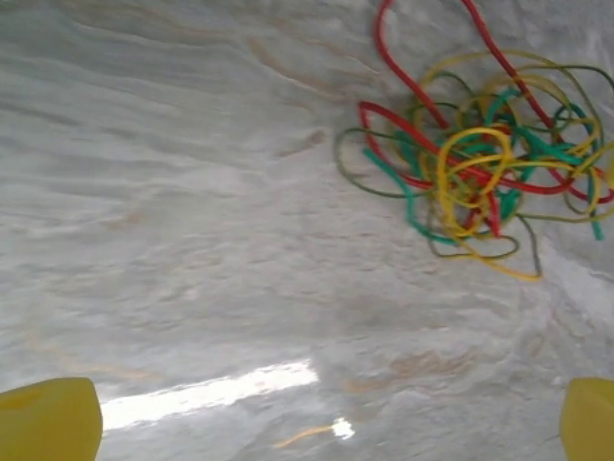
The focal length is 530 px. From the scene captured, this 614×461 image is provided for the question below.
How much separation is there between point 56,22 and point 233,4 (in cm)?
6.7

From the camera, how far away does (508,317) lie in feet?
0.935

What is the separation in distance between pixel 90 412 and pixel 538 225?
258 millimetres

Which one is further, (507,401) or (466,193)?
(507,401)

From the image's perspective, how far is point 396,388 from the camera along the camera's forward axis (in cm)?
26.0

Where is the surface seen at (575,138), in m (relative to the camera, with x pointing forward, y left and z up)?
(0.293, -0.154, 0.053)

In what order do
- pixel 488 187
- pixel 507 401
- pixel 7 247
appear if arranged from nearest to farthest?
pixel 7 247 < pixel 488 187 < pixel 507 401

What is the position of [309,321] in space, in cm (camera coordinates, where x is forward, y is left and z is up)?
(23.8, -0.1, -4.1)

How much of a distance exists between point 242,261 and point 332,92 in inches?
3.32

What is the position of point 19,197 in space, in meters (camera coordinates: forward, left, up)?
(0.189, 0.103, 0.012)

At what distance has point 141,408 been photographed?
212 millimetres

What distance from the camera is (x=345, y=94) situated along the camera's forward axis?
9.25 inches

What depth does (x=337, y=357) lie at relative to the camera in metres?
0.245

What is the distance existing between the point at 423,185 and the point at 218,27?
0.386 ft

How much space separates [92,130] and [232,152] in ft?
0.176

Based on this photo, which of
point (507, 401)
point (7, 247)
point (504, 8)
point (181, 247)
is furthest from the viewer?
point (507, 401)

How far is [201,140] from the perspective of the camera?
0.212 metres

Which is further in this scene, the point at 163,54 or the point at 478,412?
the point at 478,412

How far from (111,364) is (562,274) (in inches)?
9.54

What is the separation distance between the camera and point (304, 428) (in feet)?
0.792

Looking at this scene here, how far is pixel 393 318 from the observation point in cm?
25.5

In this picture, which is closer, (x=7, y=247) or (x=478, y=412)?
(x=7, y=247)

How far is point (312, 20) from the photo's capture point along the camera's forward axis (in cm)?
22.6
